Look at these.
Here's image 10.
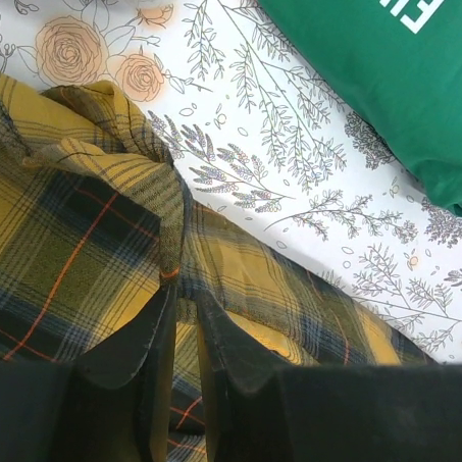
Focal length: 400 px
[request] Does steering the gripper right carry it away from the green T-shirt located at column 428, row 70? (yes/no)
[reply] no
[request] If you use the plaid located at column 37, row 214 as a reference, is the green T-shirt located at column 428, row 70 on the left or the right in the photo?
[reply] right
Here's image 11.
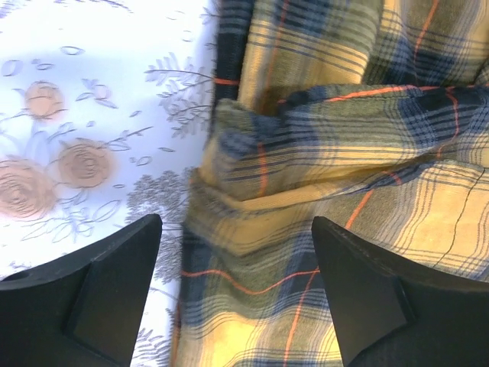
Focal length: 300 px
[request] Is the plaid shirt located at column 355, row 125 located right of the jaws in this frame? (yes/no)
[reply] yes
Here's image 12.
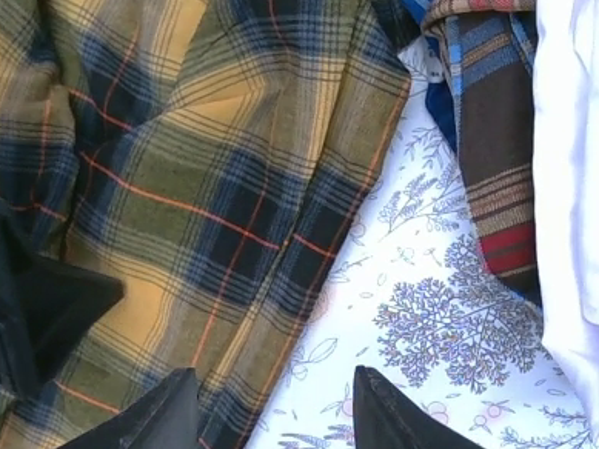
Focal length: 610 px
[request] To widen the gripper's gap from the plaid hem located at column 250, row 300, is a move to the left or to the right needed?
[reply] right
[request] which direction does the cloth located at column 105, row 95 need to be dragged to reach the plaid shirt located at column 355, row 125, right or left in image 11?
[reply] right
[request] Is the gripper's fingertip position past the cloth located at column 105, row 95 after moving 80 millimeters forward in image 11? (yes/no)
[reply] yes
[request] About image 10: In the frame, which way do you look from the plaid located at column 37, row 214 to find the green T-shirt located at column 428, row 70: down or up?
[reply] up
